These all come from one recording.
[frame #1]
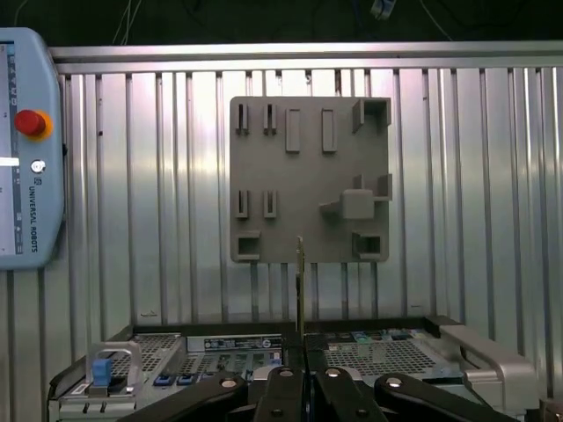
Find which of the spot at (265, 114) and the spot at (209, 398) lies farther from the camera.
The spot at (265, 114)
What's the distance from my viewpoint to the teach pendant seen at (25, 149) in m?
0.420 m
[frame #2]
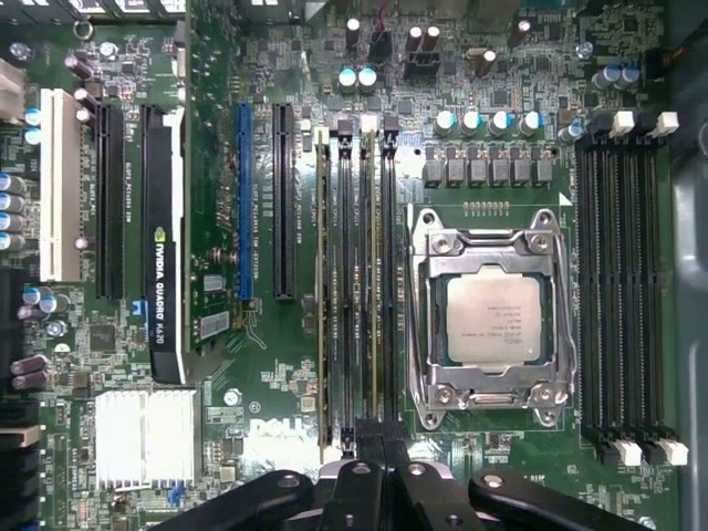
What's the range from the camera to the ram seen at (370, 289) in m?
0.206 m
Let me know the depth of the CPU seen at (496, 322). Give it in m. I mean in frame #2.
0.200 m
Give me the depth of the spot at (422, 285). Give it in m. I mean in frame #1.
0.464 m
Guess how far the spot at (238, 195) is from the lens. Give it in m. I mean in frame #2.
0.194 m
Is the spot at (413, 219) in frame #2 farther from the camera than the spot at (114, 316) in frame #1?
No
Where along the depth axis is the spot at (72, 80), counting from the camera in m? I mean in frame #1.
0.456 m
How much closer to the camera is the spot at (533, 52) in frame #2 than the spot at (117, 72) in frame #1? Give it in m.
0.248 m
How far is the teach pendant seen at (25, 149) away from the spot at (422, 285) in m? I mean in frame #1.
0.532 m
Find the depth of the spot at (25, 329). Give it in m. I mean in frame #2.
0.204 m
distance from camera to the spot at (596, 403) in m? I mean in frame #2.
0.204 m
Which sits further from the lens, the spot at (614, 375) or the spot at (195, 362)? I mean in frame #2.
The spot at (614, 375)
